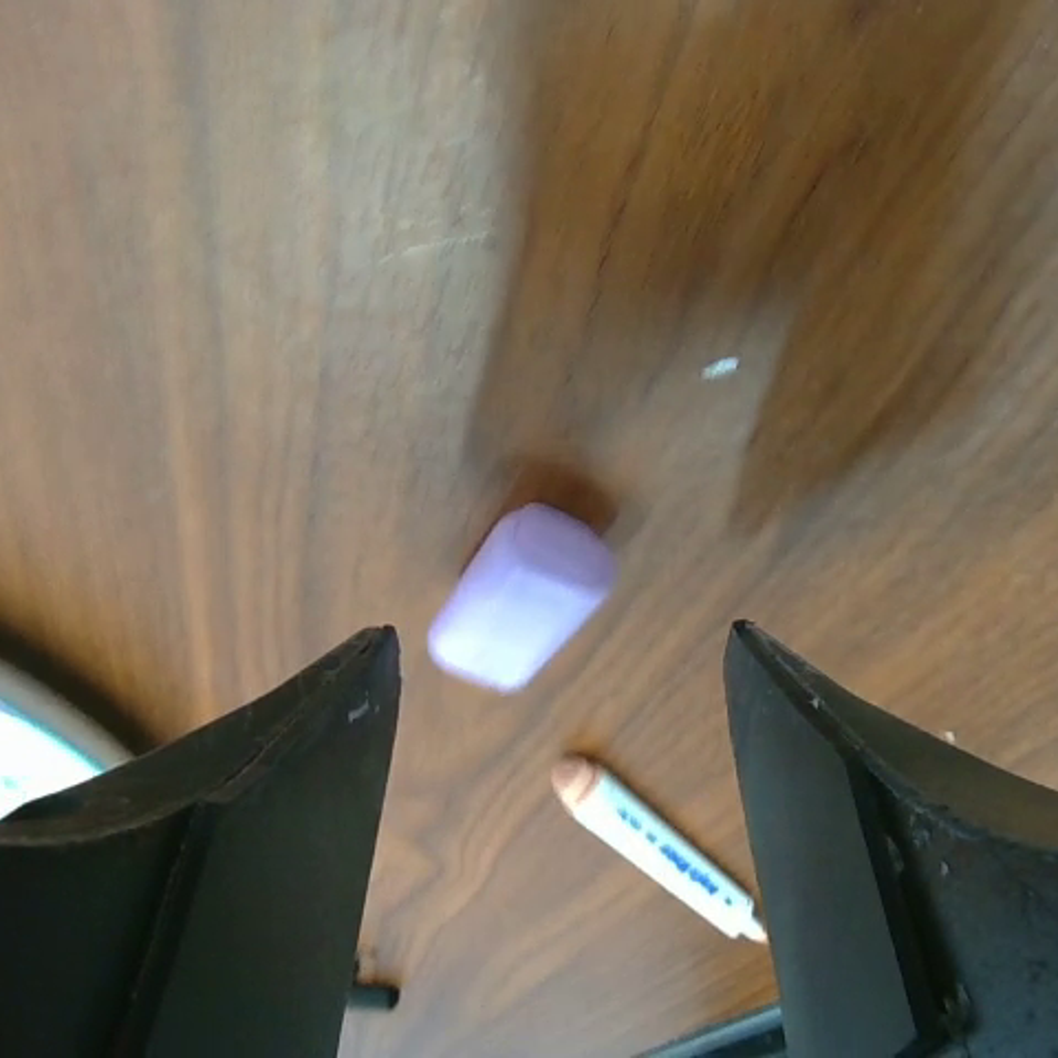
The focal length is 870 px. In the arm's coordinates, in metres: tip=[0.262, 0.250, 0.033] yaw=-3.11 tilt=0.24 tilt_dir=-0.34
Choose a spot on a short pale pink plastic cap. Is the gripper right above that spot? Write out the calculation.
Short pale pink plastic cap: at (523, 598)
Spot straight below the gripper: (568, 618)
Offset right in the picture ≈ -0.008 m
Offset up in the picture ≈ 0.004 m
Picture right, in the arm's axes = (cos(yaw), sin(yaw)) = (cos(-3.11), sin(-3.11)) = (-1.000, -0.032)
Picture up, in the arm's axes = (-sin(yaw), cos(yaw)) = (0.032, -1.000)
Move = offset right × picture right + offset up × picture up = -0.008 × (-1.000, -0.032) + 0.004 × (0.032, -1.000) = (0.008, -0.004) m
Goal = tip + move = (0.262, 0.250) + (0.008, -0.004) = (0.270, 0.246) m
Distance to move = √(0.008² + (-0.004)²) = 0.009 m
Lined up (within 0.02 m)? 0.009 < 0.02, so yes
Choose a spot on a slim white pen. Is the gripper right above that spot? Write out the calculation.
Slim white pen: at (660, 847)
Spot straight below the gripper: (568, 618)
Offset right in the picture ≈ 0.022 m
Offset up in the picture ≈ -0.111 m
Picture right, in the arm's axes = (cos(yaw), sin(yaw)) = (cos(-3.11), sin(-3.11)) = (-1.000, -0.032)
Picture up, in the arm's axes = (-sin(yaw), cos(yaw)) = (0.032, -1.000)
Move = offset right × picture right + offset up × picture up = 0.022 × (-1.000, -0.032) + (-0.111) × (0.032, -1.000) = (-0.026, 0.110) m
Goal = tip + move = (0.262, 0.250) + (-0.026, 0.110) = (0.236, 0.360) m
Distance to move = √((-0.026)² + 0.110²) = 0.113 m
Lined up (within 0.02 m)? 0.113 ≥ 0.02, so no
